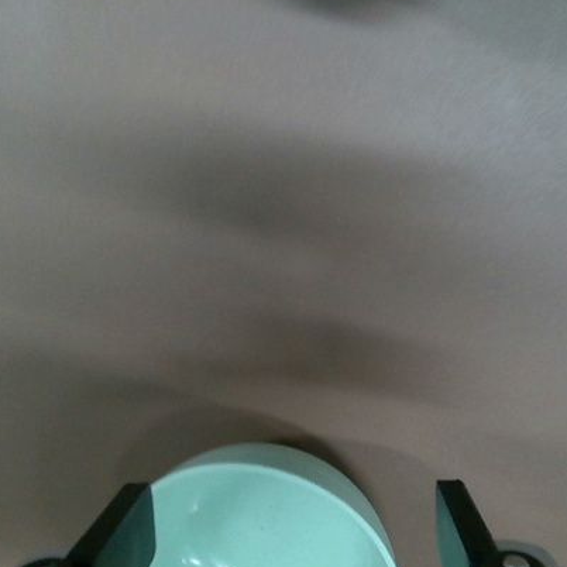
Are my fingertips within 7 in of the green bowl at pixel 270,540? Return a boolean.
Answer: true
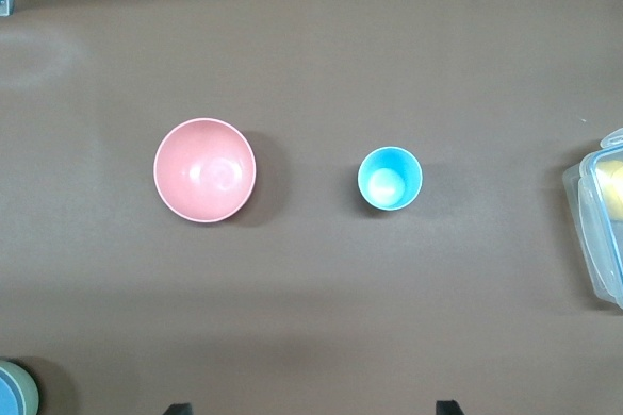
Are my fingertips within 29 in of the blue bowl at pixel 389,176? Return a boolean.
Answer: true
